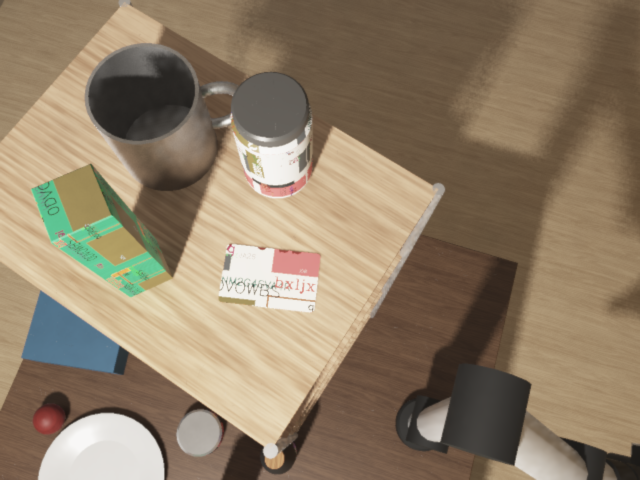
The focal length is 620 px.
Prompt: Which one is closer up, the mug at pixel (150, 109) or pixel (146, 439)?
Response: the mug at pixel (150, 109)

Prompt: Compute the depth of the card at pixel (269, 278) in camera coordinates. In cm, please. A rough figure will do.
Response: about 56 centimeters

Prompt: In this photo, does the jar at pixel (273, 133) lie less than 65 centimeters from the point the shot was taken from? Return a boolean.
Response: true

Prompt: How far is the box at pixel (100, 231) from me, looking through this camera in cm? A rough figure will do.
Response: about 40 centimeters

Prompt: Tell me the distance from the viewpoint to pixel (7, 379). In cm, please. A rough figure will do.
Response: about 181 centimeters

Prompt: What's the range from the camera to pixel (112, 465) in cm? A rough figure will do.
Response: about 117 centimeters

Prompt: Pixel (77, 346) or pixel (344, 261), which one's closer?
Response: pixel (344, 261)

